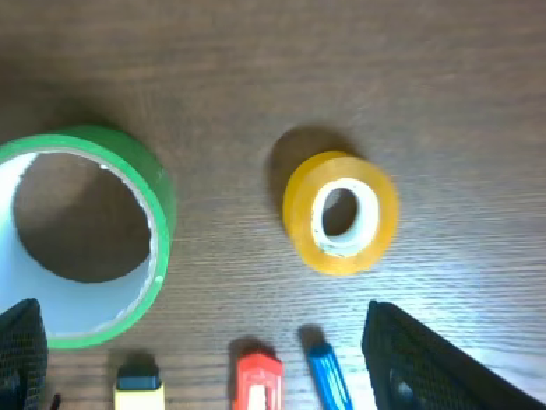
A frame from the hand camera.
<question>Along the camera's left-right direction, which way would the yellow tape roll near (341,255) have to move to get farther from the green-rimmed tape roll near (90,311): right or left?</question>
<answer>right</answer>
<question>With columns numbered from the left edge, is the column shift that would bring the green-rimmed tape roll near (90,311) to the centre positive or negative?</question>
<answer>positive</answer>
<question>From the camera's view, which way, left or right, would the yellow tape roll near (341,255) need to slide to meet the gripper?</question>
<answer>left</answer>
